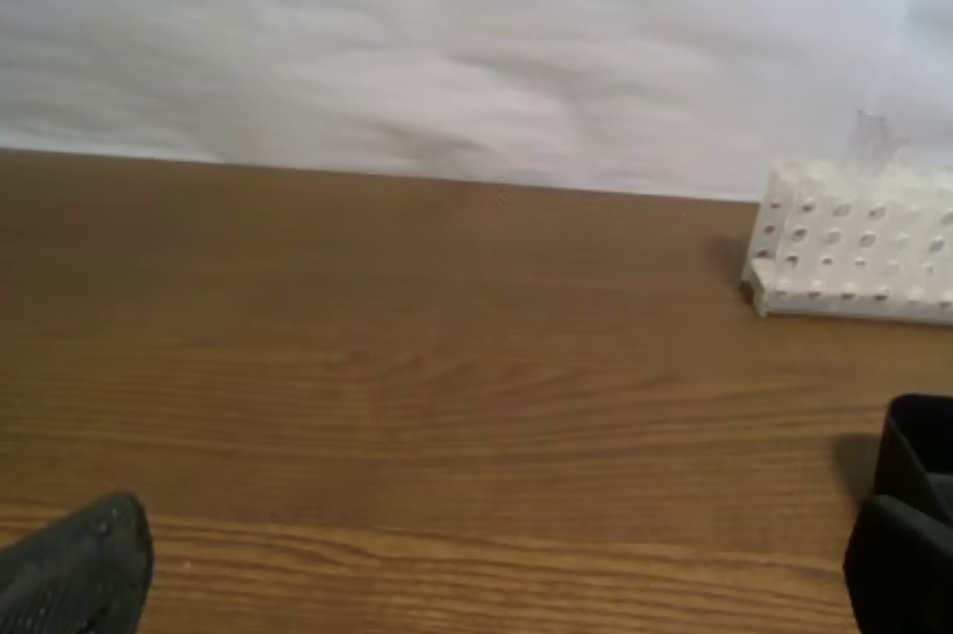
- how far left or right do the fingers have to go to be in line with the white perforated rack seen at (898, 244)
- Probably 234 mm to the right.
- How much more must the gripper move forward for its fingers to be level with the white perforated rack?
- About 358 mm along the axis.
